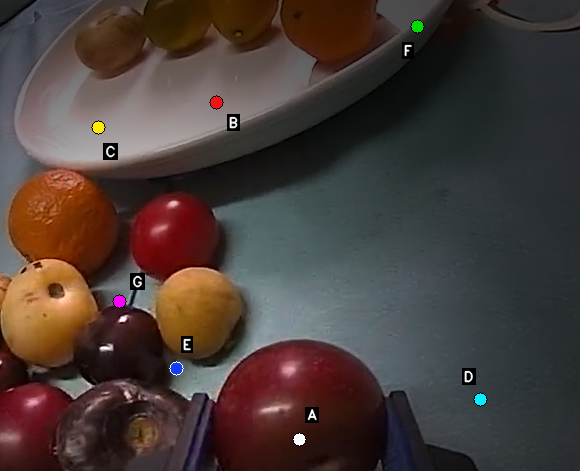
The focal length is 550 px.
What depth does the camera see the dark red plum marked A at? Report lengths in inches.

Around 4.0 inches

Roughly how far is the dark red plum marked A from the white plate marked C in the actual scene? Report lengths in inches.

Around 9.1 inches

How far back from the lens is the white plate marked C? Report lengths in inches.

Around 11.1 inches

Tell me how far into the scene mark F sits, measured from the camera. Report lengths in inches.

Around 7.6 inches

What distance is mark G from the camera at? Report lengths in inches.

Around 7.9 inches

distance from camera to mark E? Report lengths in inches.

Around 6.7 inches

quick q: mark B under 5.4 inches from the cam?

No

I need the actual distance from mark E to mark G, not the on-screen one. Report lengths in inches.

Around 1.8 inches

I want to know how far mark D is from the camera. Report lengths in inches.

Around 5.2 inches

